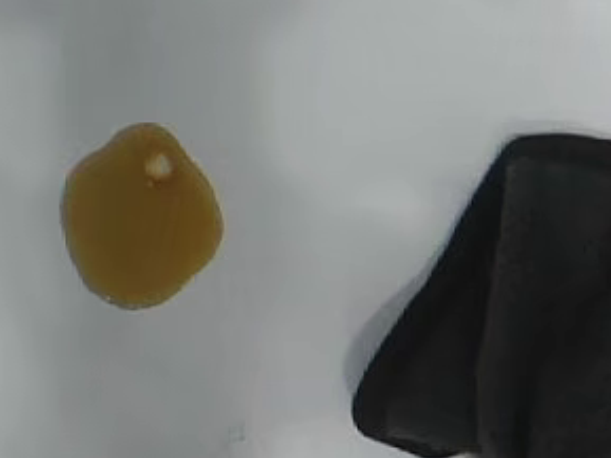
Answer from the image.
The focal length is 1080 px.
The spot at (136, 180) lies at roughly 0.275 m from the camera.
Looking through the camera, the spot at (597, 70) is about 0.245 m away.
The segment joining the spot at (597, 70) and the spot at (11, 389) has a length of 0.169 m.
The camera's distance to the spot at (89, 256) comes out to 0.278 m.
The actual distance between the spot at (239, 397) and the spot at (106, 55) is close to 0.095 m.
In camera coordinates, the spot at (11, 389) has a depth of 0.288 m.
